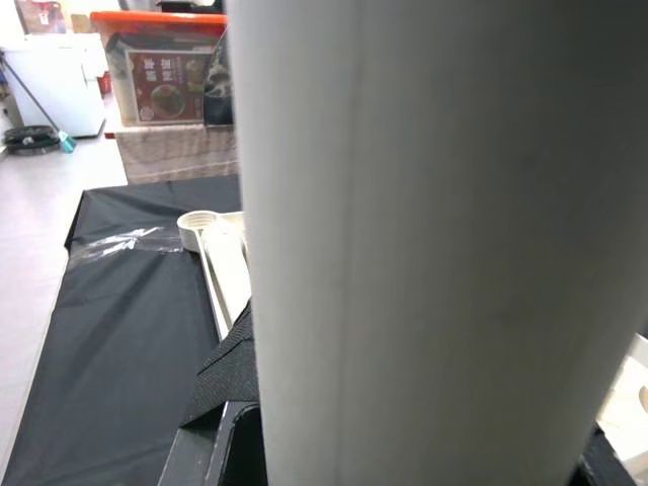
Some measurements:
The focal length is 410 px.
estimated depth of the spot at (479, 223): 4.1 centimetres
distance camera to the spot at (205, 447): 6.4 centimetres
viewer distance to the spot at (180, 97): 114.6 centimetres
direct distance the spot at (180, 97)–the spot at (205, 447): 122.6 centimetres
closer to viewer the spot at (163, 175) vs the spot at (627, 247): the spot at (627, 247)
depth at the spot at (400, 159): 4.0 centimetres
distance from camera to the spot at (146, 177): 117.8 centimetres
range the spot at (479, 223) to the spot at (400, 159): 1.0 centimetres
